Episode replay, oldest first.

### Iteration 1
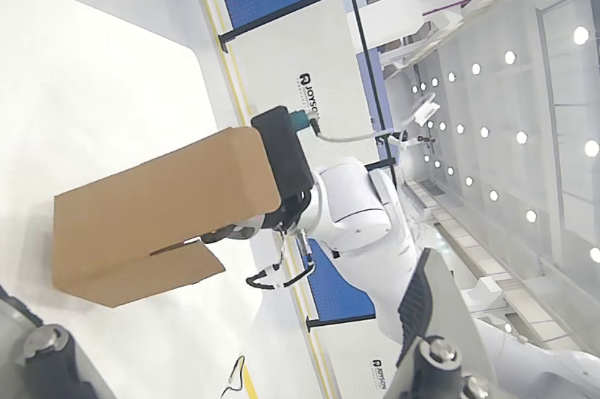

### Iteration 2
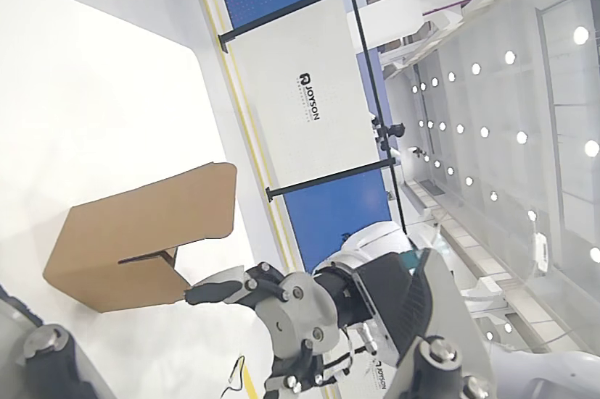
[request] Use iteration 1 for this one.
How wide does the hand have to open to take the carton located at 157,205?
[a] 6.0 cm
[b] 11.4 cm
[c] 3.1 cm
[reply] b
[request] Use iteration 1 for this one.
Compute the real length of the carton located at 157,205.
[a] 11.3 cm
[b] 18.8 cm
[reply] b
